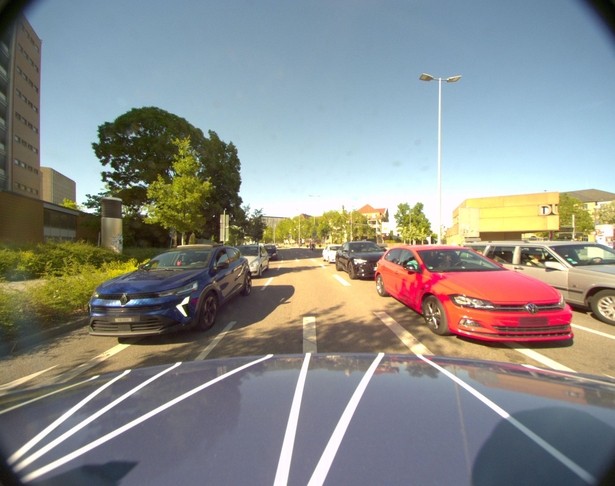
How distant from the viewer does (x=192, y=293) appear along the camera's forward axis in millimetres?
3635

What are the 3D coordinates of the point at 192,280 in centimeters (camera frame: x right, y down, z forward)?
(-214, 64, 399)

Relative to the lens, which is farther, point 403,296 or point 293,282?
point 293,282

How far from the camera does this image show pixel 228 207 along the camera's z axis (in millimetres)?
33354

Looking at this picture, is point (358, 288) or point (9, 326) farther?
point (358, 288)

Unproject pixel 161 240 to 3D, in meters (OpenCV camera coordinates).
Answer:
(-24.32, -0.83, 35.73)

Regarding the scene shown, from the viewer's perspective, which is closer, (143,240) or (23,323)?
(23,323)

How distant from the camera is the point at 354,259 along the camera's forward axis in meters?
8.92

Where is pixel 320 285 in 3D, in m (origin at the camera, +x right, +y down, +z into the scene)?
(0.46, 1.61, 8.61)

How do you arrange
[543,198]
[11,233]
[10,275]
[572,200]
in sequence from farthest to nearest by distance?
[572,200] → [543,198] → [11,233] → [10,275]

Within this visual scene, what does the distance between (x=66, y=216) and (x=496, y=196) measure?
4940cm

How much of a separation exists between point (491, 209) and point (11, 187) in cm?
6864

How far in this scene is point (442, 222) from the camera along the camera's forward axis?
549 inches

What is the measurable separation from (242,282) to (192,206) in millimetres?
5286

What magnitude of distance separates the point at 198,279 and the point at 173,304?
2.67 feet

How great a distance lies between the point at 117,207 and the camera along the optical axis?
13.4 m

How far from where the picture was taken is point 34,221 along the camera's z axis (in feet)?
54.9

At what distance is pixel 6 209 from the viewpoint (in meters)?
14.3

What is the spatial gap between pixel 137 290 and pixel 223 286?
1.58m

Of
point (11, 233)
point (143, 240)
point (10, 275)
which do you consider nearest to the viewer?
point (10, 275)

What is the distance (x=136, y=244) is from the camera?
3054 cm

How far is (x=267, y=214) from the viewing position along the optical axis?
107 feet

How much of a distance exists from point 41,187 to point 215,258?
57777 mm
